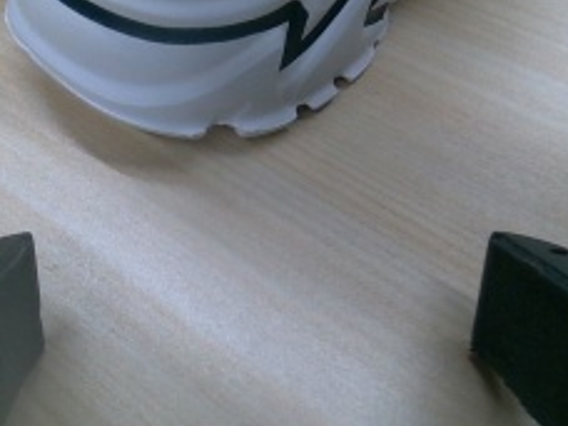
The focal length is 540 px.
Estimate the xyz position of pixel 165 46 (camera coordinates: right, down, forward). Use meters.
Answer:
(-0.022, -0.031, 0.100)

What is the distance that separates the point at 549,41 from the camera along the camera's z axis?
0.490 ft

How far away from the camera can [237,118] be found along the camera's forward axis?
116 mm

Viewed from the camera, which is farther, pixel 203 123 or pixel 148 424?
pixel 203 123

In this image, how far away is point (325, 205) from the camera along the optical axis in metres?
0.118

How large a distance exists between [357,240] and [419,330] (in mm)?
21

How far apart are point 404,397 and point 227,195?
0.053 metres

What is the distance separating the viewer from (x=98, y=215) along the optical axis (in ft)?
0.365

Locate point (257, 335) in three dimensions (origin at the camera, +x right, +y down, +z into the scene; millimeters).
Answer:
(-5, 23, 102)

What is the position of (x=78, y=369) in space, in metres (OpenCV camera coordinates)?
(-0.038, 0.029, 0.095)

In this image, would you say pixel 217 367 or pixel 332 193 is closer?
pixel 217 367

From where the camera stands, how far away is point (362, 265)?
4.40 inches

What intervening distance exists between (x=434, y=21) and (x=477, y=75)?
0.067 feet

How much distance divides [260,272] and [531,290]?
0.048m

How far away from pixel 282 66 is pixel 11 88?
0.067m

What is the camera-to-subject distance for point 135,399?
93 mm

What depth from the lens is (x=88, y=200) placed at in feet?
0.369

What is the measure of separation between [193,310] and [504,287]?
2.11 inches

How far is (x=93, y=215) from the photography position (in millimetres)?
111

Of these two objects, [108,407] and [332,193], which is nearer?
[108,407]

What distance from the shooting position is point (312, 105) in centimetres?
12.7
